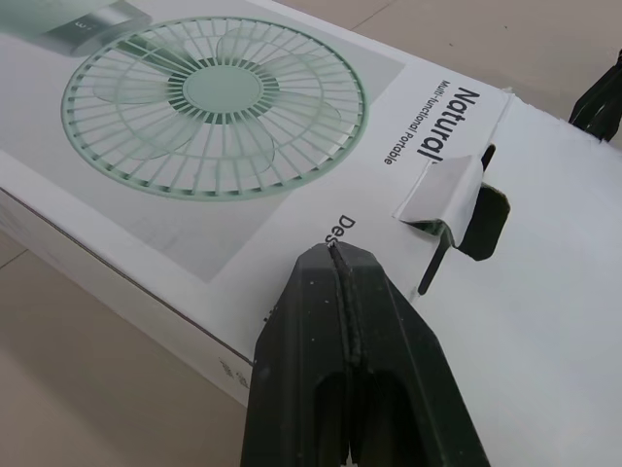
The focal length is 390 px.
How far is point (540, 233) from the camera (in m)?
0.122
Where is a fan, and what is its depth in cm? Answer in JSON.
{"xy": [219, 109], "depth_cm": 13.2}
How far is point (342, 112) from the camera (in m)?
0.137
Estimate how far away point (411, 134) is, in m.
0.133
